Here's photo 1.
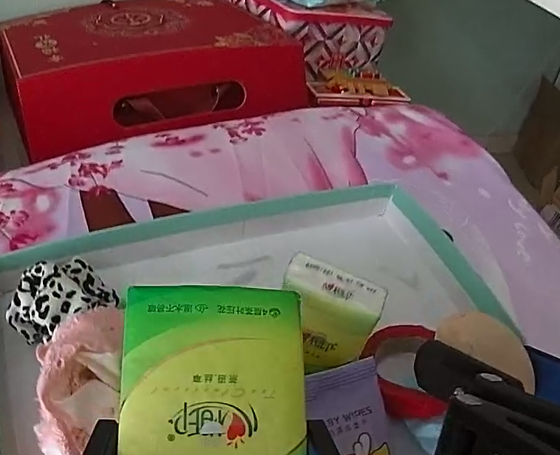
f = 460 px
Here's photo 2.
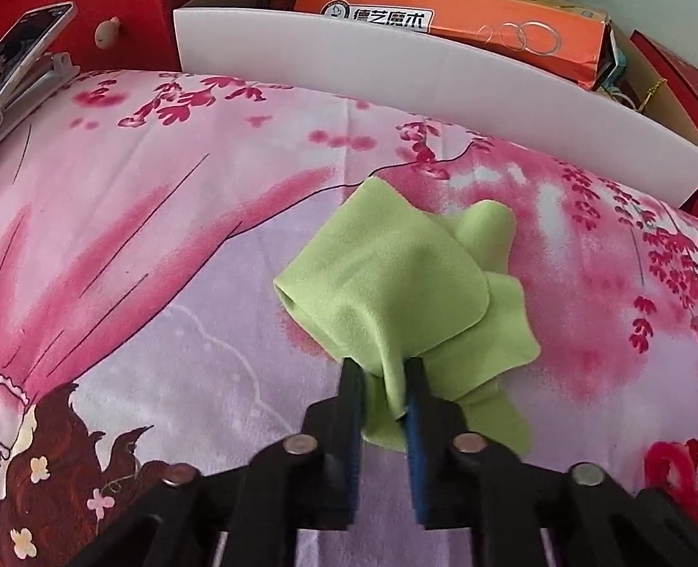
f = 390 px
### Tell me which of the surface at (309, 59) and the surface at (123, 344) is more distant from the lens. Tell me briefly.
That would be the surface at (309, 59).

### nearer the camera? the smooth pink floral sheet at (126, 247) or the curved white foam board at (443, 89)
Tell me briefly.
The smooth pink floral sheet is closer.

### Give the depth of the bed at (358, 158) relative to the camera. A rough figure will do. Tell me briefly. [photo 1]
Approximately 40 centimetres.

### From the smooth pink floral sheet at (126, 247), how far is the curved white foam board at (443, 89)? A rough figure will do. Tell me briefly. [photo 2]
19 centimetres or so.

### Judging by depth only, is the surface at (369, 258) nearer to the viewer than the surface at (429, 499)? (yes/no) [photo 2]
no

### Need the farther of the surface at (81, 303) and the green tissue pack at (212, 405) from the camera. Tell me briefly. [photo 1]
The surface at (81, 303) is further away.

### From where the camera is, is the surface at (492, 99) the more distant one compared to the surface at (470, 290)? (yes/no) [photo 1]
yes

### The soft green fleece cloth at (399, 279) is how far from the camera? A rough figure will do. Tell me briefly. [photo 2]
The soft green fleece cloth at (399, 279) sits about 12 centimetres away.

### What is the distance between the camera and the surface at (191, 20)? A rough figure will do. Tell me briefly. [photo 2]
I'd estimate 20 centimetres.

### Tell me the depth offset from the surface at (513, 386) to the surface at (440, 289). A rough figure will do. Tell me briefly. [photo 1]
By about 19 centimetres.

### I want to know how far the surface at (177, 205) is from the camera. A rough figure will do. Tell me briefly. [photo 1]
That's 32 centimetres.

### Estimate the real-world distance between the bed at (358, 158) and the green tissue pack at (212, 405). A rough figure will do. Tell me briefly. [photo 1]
Looks like 33 centimetres.

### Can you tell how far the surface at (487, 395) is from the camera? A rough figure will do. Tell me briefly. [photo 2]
12 centimetres, roughly.

